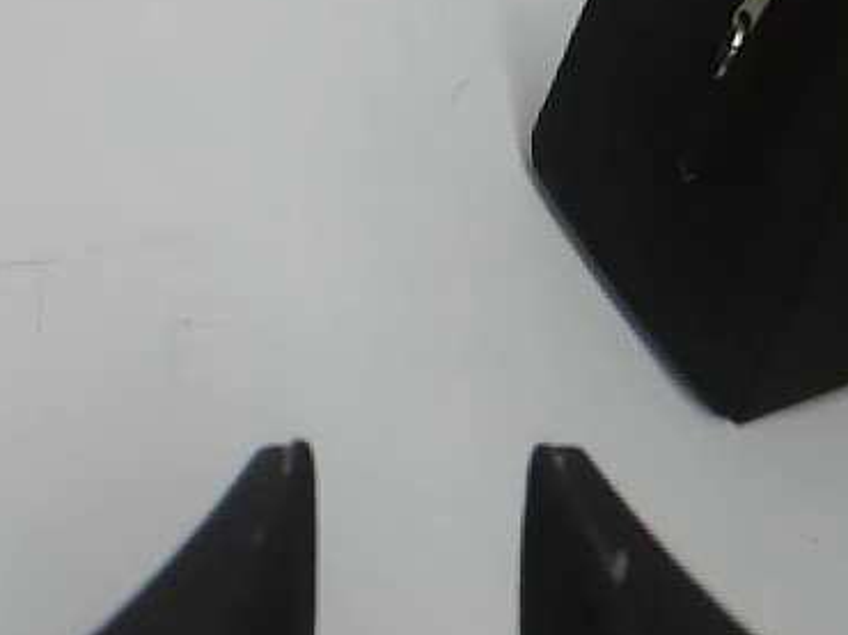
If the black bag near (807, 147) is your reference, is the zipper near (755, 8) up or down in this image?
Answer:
up
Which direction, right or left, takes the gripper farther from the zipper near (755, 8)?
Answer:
left
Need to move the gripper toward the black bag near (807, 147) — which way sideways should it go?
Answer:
right
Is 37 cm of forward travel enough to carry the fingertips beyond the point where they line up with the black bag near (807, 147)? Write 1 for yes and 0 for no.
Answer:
1
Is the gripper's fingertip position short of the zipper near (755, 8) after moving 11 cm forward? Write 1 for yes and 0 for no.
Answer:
1
